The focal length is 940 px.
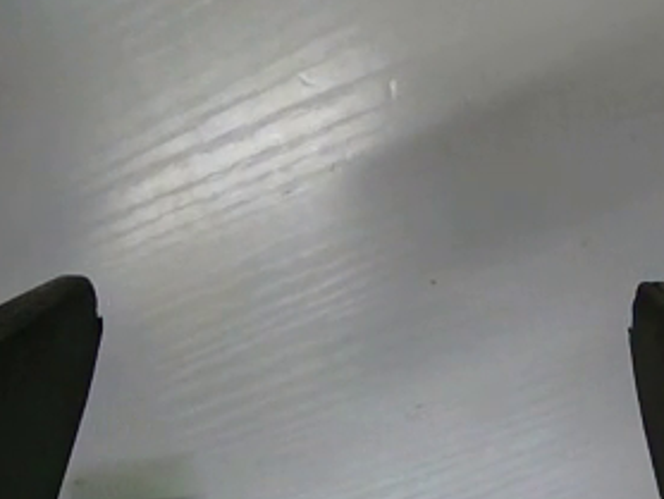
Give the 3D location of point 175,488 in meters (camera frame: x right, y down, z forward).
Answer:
(-0.043, 0.066, 0.268)

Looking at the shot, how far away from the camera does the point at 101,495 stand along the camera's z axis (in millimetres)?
274

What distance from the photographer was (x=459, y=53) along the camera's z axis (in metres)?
0.226

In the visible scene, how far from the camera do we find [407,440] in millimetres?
251

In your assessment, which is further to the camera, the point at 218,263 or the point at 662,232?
the point at 218,263

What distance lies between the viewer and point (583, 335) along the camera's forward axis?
9.23 inches

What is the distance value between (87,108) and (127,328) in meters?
0.060

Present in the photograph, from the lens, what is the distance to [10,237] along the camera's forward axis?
26.3cm

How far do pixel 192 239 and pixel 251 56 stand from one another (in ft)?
0.168

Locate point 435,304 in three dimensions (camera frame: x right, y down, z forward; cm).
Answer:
(2.7, 1.4, 24.1)

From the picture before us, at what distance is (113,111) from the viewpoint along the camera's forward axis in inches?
9.79

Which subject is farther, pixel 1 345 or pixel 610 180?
pixel 610 180

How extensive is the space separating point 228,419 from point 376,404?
0.041 meters

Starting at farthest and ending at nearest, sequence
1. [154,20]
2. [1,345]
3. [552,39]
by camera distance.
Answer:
[154,20], [552,39], [1,345]

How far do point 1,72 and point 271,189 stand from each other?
0.080m

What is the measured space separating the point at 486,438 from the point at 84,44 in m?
0.147

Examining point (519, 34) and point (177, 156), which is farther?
point (177, 156)

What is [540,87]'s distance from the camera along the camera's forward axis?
0.224 metres

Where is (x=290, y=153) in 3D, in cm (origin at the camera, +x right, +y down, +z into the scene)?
(-1.0, -2.5, 24.1)

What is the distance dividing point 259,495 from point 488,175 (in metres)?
0.108

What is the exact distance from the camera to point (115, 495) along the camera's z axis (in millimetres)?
273

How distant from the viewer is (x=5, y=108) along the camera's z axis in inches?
10.04

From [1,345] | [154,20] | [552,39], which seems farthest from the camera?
[154,20]
